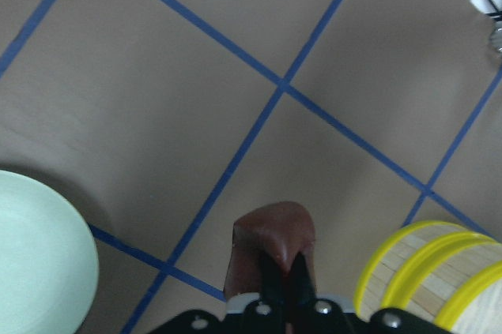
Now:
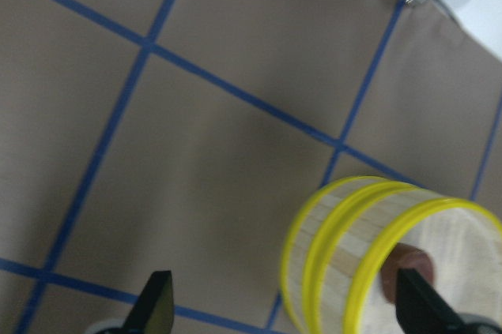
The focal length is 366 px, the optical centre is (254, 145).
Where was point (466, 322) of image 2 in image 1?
on the gripper
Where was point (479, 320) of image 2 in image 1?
on the gripper
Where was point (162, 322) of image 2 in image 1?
on the gripper
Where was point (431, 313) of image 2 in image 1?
on the gripper
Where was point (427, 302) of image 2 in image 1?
on the gripper
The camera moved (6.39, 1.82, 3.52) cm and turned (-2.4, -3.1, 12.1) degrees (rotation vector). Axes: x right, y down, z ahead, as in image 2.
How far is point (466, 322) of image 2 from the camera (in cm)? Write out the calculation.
In image 1: it moves with the camera, so can't triangulate
Estimated depth ≈ 11.0 cm
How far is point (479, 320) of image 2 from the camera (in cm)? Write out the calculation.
In image 1: it moves with the camera, so can't triangulate
Estimated depth ≈ 10.9 cm
